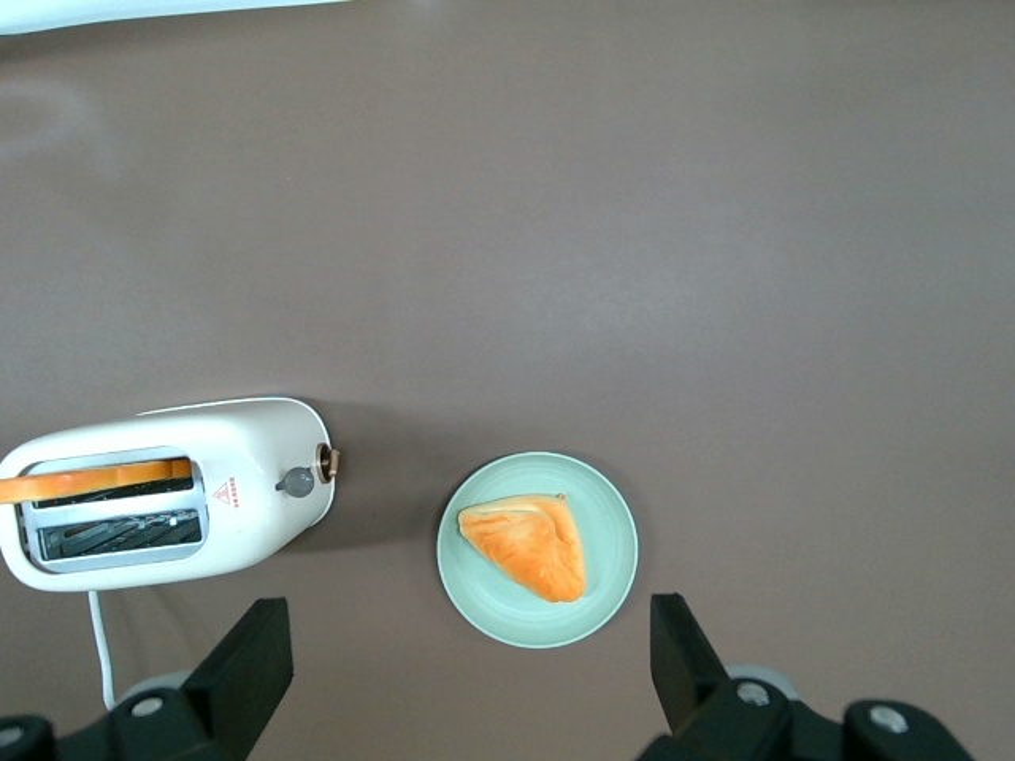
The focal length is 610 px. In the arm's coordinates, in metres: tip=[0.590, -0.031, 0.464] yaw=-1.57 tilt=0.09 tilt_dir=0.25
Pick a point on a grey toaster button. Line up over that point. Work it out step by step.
Grey toaster button: pixel (295, 482)
Spot straight below the gripper: (517, 413)
Gap right in the picture ≈ -0.173 m
Gap up in the picture ≈ -0.037 m
Picture right, in the arm's axes = (cos(yaw), sin(yaw)) = (cos(-1.57), sin(-1.57)) = (0.001, -1.000)
Picture up, in the arm's axes = (-sin(yaw), cos(yaw)) = (1.000, 0.001)
Move = gap right · picture right + gap up · picture up = -0.173 · (0.001, -1.000) + (-0.037) · (1.000, 0.001) = (-0.037, 0.173) m
New position = tip + move = (0.590, -0.031) + (-0.037, 0.173) = (0.553, 0.142) m
Distance to move = √((-0.037)² + 0.173²) = 0.177 m
Lined up before the move (within 0.02 m)? 0.177 ≥ 0.02, so no
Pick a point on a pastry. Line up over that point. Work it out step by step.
Pastry: pixel (524, 547)
Spot straight below the gripper: (517, 413)
Gap right in the picture ≈ 0.004 m
Gap up in the picture ≈ -0.124 m
Picture right, in the arm's axes = (cos(yaw), sin(yaw)) = (cos(-1.57), sin(-1.57)) = (0.001, -1.000)
Picture up, in the arm's axes = (-sin(yaw), cos(yaw)) = (1.000, 0.001)
Move = gap right · picture right + gap up · picture up = 0.004 · (0.001, -1.000) + (-0.124) · (1.000, 0.001) = (-0.124, -0.004) m
New position = tip + move = (0.590, -0.031) + (-0.124, -0.004) = (0.466, -0.035) m
Distance to move = √((-0.124)² + (-0.004)²) = 0.124 m
Lined up before the move (within 0.02 m)? 0.124 ≥ 0.02, so no
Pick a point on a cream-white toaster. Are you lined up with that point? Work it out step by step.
Cream-white toaster: pixel (260, 436)
Spot straight below the gripper: (517, 413)
Gap right in the picture ≈ -0.202 m
Gap up in the picture ≈ 0.000 m
Picture right, in the arm's axes = (cos(yaw), sin(yaw)) = (cos(-1.57), sin(-1.57)) = (0.001, -1.000)
Picture up, in the arm's axes = (-sin(yaw), cos(yaw)) = (1.000, 0.001)
Move = gap right · picture right + gap up · picture up = -0.202 · (0.001, -1.000) + 0.000 · (1.000, 0.001) = (0.000, 0.202) m
New position = tip + move = (0.590, -0.031) + (0.000, 0.202) = (0.590, 0.171) m
Distance to move = √(0.000² + 0.202²) = 0.202 m
Lined up (within 0.02 m)? 0.202 ≥ 0.02, so no
